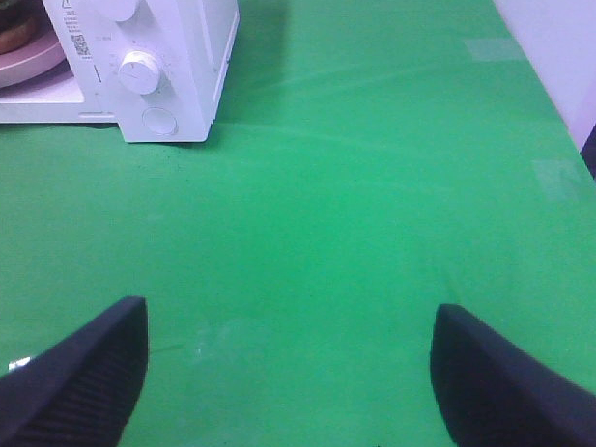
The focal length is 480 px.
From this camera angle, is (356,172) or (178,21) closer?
(178,21)

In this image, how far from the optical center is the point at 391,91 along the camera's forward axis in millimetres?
599

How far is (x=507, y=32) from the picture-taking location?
2.229 ft

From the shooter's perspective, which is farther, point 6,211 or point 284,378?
point 6,211

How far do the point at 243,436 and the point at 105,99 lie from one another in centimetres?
34.2

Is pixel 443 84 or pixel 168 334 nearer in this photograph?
pixel 168 334

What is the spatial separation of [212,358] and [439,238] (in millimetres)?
230

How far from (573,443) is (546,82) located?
0.63 m

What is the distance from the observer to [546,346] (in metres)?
0.39

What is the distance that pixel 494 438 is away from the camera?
91 mm

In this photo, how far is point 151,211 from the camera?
481 millimetres

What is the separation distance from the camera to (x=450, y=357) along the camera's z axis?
0.357 ft

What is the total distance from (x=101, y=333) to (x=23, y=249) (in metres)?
0.42

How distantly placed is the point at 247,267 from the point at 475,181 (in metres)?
0.25

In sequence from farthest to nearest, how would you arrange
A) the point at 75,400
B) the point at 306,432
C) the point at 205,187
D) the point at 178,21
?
1. the point at 205,187
2. the point at 178,21
3. the point at 306,432
4. the point at 75,400

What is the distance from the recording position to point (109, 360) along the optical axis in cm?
9.3

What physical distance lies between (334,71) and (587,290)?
385 mm

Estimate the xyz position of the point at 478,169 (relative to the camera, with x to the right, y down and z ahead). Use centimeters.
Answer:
(19.0, -5.7, 51.0)

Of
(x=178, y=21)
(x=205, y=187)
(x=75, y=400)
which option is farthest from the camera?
(x=205, y=187)

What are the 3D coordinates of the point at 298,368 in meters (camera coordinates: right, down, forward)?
(0.001, 0.113, 0.381)

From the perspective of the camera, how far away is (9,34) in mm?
533

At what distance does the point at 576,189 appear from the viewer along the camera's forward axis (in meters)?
0.49

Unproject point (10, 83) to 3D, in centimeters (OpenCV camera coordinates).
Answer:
(-31.5, -15.3, 52.7)
